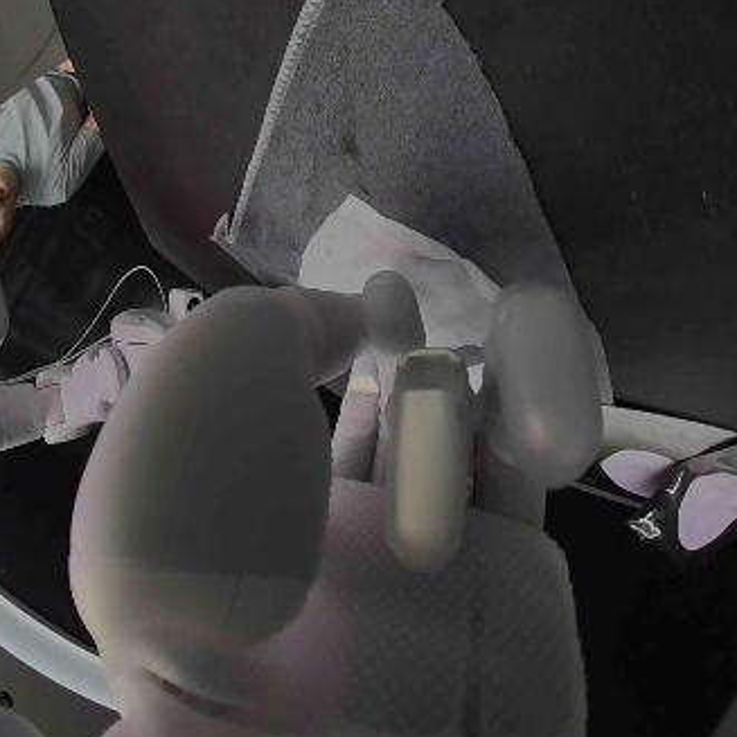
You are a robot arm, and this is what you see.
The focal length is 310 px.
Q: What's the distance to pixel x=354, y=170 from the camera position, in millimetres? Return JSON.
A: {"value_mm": 128}
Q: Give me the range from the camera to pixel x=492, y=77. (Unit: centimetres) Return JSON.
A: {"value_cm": 7.2}
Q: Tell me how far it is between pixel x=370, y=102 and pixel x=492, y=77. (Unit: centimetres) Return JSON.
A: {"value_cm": 4.5}
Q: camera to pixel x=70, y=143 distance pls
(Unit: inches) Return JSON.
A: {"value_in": 19.4}
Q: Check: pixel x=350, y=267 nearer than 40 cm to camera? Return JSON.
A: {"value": true}
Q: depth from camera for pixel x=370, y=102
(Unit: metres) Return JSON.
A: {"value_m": 0.095}
